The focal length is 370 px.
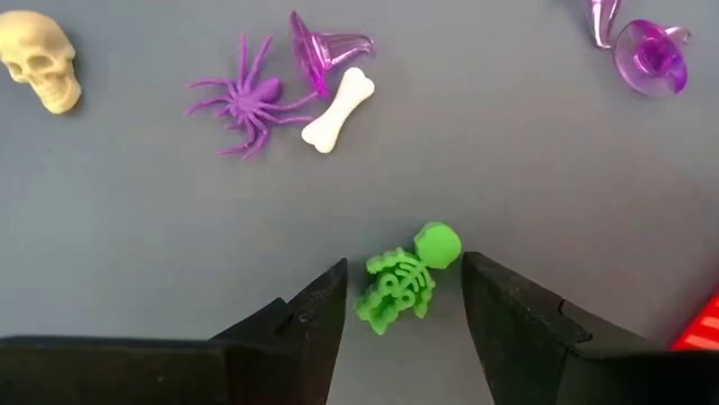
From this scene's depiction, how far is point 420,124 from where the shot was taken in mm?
106

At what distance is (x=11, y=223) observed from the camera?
0.331 feet

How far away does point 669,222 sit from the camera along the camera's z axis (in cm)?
11.1

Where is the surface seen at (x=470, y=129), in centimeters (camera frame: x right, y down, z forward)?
(3.2, -2.2, 10.7)

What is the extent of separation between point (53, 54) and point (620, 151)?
161 millimetres

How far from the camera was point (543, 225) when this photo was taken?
0.11 metres

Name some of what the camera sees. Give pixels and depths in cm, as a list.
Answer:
- green skeleton [401,285]: 9.8 cm
- purple spider [248,101]: 10.0 cm
- white bone [335,110]: 10.1 cm
- cream skull [44,59]: 9.3 cm
- purple witch hat [324,51]: 10.0 cm

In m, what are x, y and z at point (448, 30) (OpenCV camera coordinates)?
(0.025, -0.051, 0.105)

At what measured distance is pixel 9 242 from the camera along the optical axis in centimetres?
10.1

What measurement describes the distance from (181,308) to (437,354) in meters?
0.08

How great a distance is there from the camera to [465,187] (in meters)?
0.11

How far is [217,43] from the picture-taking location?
10.2 centimetres

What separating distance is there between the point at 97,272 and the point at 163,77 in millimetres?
59

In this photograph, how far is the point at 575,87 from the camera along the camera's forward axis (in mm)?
108
